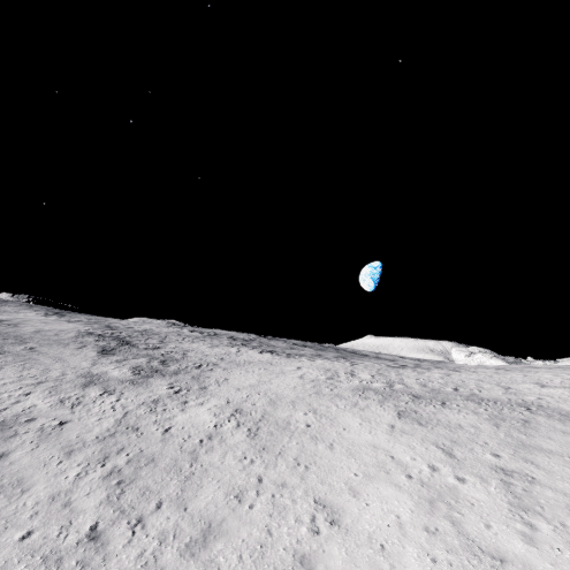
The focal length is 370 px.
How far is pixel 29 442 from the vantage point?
13.8 metres

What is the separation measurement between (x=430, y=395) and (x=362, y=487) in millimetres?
11191

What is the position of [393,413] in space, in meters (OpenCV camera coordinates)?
(5.04, 6.08, 17.62)

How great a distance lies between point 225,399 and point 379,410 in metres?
8.21

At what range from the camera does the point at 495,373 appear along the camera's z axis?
89.6ft

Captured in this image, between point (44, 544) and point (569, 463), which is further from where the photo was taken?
point (569, 463)

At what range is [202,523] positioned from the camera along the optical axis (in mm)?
9561

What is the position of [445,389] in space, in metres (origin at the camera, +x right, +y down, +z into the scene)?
(9.36, 6.20, 22.14)

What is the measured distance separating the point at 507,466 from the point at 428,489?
3.03 m

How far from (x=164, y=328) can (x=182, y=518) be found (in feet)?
223

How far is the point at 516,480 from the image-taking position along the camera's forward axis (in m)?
11.0

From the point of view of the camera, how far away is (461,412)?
56.9ft

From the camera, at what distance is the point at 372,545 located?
869 cm

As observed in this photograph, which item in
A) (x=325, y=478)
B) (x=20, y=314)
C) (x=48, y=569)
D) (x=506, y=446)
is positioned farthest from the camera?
(x=20, y=314)

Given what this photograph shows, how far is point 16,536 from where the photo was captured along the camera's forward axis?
9.00 m

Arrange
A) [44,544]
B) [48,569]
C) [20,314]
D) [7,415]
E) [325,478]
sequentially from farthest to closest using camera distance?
1. [20,314]
2. [7,415]
3. [325,478]
4. [44,544]
5. [48,569]

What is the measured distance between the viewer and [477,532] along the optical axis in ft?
29.3

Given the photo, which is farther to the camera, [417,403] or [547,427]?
[417,403]

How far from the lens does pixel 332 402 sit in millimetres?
19956

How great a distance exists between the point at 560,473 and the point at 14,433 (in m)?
19.2

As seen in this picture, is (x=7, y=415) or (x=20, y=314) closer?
(x=7, y=415)

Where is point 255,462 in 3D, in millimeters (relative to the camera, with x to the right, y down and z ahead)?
(-1061, 6156, 12880)

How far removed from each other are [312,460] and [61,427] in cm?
1063
